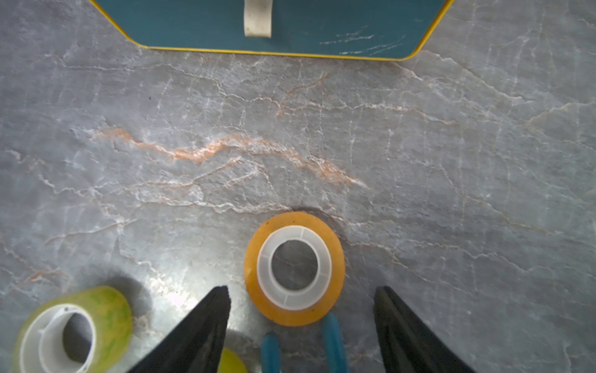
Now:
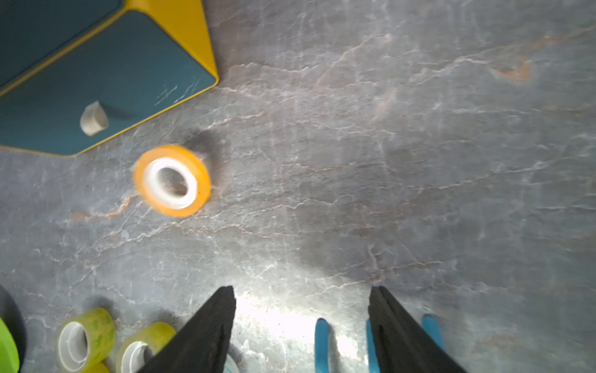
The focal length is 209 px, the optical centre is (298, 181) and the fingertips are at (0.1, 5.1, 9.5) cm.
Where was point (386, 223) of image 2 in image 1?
[589, 322]
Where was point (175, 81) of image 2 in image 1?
[378, 30]
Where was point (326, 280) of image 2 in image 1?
[501, 369]
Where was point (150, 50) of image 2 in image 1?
out of view
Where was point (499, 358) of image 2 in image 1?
out of view
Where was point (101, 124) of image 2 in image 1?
[271, 28]
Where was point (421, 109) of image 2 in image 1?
out of view
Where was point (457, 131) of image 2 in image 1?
out of view
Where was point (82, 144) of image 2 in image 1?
[186, 39]
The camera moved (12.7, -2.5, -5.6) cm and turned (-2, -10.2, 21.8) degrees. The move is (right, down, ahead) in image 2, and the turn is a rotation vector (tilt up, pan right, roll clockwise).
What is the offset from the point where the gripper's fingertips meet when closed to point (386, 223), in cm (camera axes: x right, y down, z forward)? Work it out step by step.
In image 1: (589, 322)
Lens distortion: small
Corrected for the turn = (589, 322) rotated by (2, 10.2, -21.8) degrees = (779, 195)
Parallax in x = 779 − 386 = 393 px
Pixels from centre = 779 − 298 = 481 px
Depth = (focal length × move right − pixels from centre × move ahead) ÷ parallax = (209 × 12.7 − 481 × (-5.6)) ÷ 393 = (2654.3 − (-2693.6)) ÷ 393 = 5347.9 ÷ 393 = 13.6 cm
Right of the camera = (x − centre x) × depth ÷ focal length = (386 − 298) × 13.6 ÷ 209 = 5.7 cm
Down from the camera = (y − centre y) × depth ÷ focal length = (223 − 181) × 13.6 ÷ 209 = 2.7 cm
Offset = (right, down, depth) − fingertips = (5.7, 2.7, 13.6) − (0.1, 5.1, 9.5) = (5.6, -2.4, 4.1) cm
Between the fingers? no
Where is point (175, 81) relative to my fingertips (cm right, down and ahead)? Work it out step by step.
In image 1: (378, 30)
Lens distortion: small
Corrected for the turn = (378, 30) rotated by (2, 10.2, -21.8) degrees = (354, -20)
Parallax in x = 354 − 175 = 179 px
Pixels from centre = 354 − 298 = 56 px
Depth = (focal length × move right − pixels from centre × move ahead) ÷ parallax = (209 × 12.7 − 56 × (-5.6)) ÷ 179 = (2654.3 − (-313.6)) ÷ 179 = 2967.9 ÷ 179 = 16.6 cm
Right of the camera ≈ -9.9 cm
Down from the camera ≈ -7.3 cm
Offset = (right, down, depth) − fingertips = (-9.9, -7.3, 16.6) − (0.1, 5.1, 9.5) = (-10.0, -12.4, 7.1) cm
Between the fingers? no
